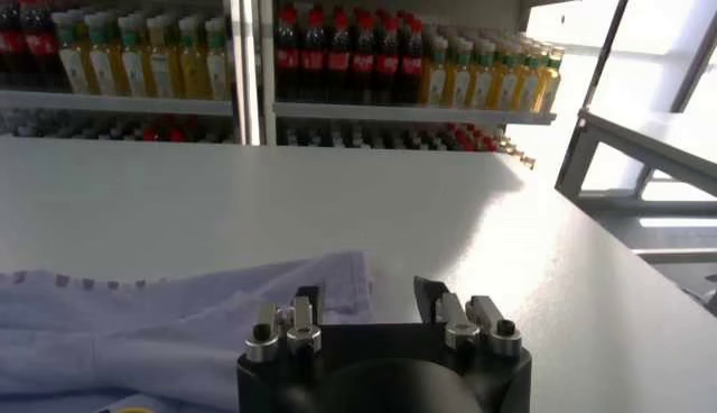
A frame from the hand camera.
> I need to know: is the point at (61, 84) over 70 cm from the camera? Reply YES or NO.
YES.
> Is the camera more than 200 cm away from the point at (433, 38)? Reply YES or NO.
NO.
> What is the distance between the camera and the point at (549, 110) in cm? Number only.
114.8
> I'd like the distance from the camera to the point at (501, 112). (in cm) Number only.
109.6
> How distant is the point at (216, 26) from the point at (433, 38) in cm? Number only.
58.5
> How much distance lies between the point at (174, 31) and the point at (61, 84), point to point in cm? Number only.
34.7
